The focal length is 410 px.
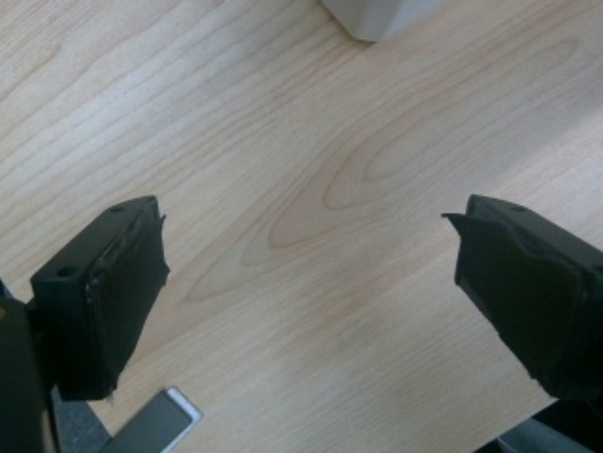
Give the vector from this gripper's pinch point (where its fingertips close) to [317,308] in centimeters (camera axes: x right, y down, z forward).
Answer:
(0.3, 3.6, 7.7)

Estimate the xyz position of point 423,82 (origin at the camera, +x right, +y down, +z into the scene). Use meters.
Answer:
(0.053, -0.063, 0.182)

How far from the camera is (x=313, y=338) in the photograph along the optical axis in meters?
0.190

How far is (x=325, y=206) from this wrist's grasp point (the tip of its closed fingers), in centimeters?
7.5

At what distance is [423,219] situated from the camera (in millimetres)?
187

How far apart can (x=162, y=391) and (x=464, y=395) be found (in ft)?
0.462

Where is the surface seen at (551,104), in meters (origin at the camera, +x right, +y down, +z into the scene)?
(0.109, -0.053, 0.183)

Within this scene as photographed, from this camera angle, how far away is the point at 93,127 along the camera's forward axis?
183 mm

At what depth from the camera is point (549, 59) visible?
0.596 ft

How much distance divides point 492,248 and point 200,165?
131 millimetres

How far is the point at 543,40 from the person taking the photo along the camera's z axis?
7.13 inches

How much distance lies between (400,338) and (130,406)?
0.434ft

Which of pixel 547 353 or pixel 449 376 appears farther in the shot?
pixel 449 376

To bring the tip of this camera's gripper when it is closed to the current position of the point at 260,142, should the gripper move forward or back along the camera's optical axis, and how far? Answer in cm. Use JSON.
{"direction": "forward", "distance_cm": 7.2}

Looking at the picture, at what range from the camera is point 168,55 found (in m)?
0.181

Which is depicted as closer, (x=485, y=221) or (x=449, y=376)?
(x=485, y=221)

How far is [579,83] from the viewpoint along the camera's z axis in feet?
0.598

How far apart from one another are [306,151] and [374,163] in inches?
1.21

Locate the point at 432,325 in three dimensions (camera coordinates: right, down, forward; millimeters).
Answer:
(60, 45, 190)

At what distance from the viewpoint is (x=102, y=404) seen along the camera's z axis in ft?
0.627

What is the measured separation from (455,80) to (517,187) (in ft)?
0.180

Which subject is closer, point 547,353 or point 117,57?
point 547,353

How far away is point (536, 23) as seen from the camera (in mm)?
180

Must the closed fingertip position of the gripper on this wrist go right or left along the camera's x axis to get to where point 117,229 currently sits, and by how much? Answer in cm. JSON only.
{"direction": "left", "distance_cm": 4.3}

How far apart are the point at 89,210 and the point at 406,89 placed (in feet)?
0.506

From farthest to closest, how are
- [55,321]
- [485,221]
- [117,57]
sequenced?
[117,57]
[485,221]
[55,321]

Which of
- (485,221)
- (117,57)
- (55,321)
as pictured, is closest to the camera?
(55,321)
